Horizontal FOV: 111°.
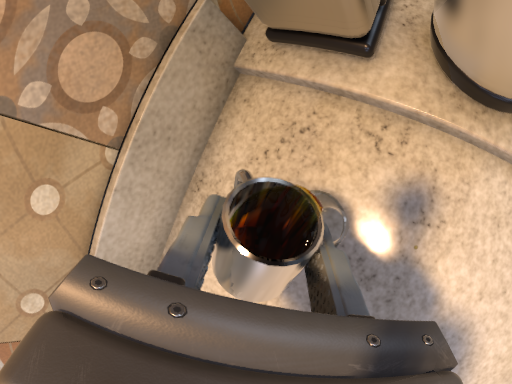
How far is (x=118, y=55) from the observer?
18.4 centimetres

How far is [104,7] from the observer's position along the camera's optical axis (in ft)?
0.495

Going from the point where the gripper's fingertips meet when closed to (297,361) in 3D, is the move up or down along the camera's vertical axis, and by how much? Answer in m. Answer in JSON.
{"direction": "down", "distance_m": 0.019}

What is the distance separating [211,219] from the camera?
12.1cm

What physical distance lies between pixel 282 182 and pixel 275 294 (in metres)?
0.062

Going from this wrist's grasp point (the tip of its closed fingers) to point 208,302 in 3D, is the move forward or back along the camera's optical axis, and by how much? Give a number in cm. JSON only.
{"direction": "back", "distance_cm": 9.2}

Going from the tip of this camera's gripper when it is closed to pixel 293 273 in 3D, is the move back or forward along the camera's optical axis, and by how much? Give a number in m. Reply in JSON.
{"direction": "back", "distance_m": 0.035}

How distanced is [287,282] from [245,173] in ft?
0.201

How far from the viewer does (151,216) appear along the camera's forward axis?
0.906 feet

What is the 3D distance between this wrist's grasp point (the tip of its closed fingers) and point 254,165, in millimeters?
127

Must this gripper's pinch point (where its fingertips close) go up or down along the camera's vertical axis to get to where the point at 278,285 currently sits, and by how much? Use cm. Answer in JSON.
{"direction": "down", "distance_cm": 2.9}

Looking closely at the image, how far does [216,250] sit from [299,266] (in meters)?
0.045

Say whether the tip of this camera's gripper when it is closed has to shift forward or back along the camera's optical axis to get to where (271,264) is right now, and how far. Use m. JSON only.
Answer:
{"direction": "back", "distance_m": 0.048}

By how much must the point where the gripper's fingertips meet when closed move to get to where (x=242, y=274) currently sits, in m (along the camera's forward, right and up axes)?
(-0.035, -0.011, -0.020)

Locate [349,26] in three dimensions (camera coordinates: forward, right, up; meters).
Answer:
(0.172, 0.074, 0.132)

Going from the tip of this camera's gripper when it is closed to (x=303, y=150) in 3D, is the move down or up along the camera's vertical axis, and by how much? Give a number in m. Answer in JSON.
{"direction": "up", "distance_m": 0.057}

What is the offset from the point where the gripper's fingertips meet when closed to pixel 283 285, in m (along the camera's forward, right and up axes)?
(-0.023, 0.009, -0.030)

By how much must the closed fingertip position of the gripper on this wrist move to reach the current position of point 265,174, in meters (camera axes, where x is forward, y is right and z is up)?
(0.111, 0.004, 0.035)

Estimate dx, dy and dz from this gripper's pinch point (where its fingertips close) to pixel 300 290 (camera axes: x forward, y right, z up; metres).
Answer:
(0.077, 0.036, -0.073)

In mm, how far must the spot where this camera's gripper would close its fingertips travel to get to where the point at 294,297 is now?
117
